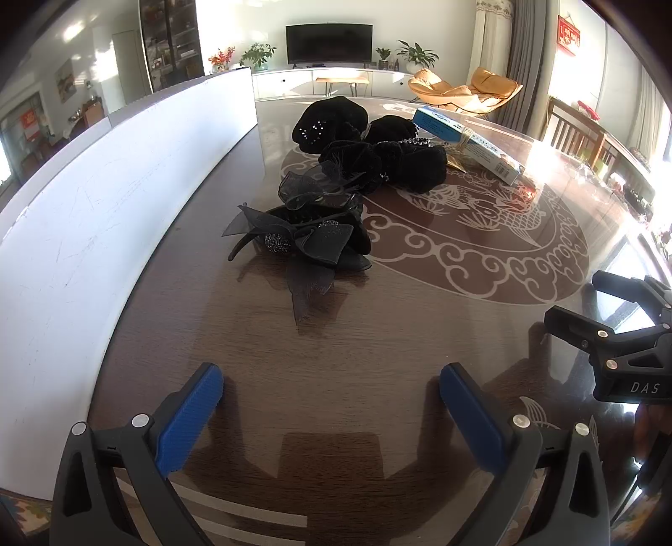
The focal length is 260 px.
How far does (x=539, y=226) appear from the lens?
0.613 ft

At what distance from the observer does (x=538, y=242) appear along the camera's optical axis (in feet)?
0.57

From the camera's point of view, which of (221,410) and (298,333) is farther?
(298,333)

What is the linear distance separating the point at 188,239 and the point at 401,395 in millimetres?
176

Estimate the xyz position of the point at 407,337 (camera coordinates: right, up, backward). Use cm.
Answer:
(3.9, -2.3, -12.5)

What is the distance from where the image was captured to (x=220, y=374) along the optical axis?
0.353 ft

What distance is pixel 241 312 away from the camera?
13.5cm

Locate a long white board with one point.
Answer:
[105,202]

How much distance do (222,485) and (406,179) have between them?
0.23 metres

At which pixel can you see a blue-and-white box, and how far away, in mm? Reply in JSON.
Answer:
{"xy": [470, 143], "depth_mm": 227}

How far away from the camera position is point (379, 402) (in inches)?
4.21

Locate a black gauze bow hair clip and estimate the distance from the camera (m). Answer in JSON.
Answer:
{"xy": [306, 240], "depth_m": 0.129}

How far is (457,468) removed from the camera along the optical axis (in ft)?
0.28

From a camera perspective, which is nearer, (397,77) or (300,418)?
(300,418)

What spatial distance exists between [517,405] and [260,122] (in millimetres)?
451

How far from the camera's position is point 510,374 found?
110mm

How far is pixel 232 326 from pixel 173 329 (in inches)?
1.52

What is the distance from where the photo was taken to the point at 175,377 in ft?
0.37

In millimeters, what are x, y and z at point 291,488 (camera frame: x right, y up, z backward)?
(-16, -82, -84)

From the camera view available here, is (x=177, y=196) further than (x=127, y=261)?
Yes
